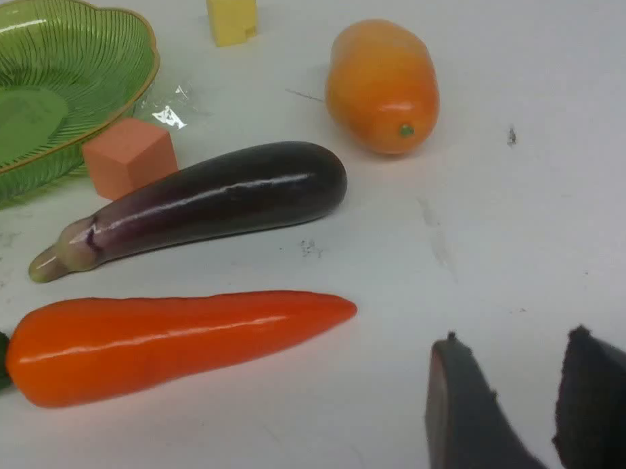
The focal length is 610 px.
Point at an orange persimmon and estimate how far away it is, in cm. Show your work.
Pixel: (382, 81)
Endpoints: (326, 82), (438, 90)
Span in pixels = sqrt((438 - 326)**2 + (90 - 82)**2) = 112 px
Real span ~ 6.6 cm
Depth = focal length * real span / span in pixels = 610 * 6.6 / 112 = 35.9 cm
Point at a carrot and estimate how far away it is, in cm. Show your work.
Pixel: (96, 348)
Endpoints: (6, 365), (342, 298)
Span in pixels = sqrt((342 - 6)**2 + (365 - 298)**2) = 343 px
Real span ~ 14.5 cm
Depth = focal length * real span / span in pixels = 610 * 14.5 / 343 = 25.8 cm
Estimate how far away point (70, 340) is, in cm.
24.8
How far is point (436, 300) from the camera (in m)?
0.29
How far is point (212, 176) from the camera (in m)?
0.31
